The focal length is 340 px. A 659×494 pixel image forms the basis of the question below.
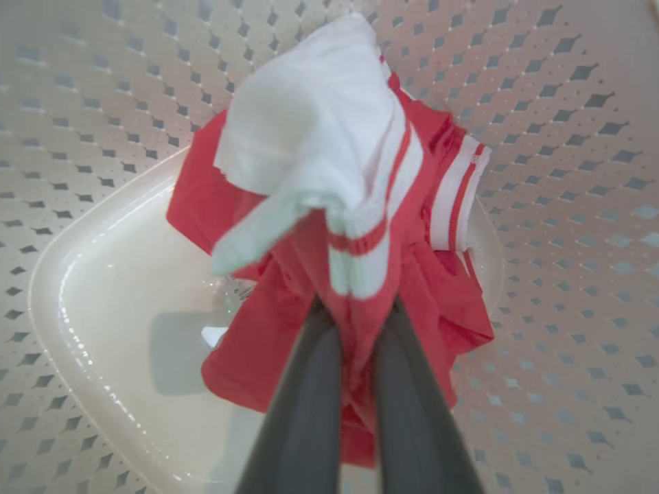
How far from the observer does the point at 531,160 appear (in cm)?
14.8

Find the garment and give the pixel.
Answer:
(338,158)

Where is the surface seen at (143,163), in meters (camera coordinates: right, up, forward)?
(-0.097, 0.044, 0.183)

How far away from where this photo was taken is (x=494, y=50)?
0.430 feet

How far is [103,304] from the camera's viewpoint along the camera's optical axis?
19.4cm

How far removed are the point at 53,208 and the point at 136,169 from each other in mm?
41

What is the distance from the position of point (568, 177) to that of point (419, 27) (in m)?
0.096

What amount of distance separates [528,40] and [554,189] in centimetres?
6.6

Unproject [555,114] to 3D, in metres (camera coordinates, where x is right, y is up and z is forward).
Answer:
(0.093, 0.055, 0.126)

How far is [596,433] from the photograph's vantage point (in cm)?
11.0

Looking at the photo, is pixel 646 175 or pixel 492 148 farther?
pixel 492 148

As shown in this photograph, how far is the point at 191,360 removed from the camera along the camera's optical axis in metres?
0.200

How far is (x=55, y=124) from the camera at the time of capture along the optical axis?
0.133 m

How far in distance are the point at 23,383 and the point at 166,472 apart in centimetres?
8.8

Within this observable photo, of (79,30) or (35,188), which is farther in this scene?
(35,188)

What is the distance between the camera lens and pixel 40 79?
11.3cm

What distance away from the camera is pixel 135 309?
0.646 feet

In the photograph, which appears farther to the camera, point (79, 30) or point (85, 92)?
point (85, 92)
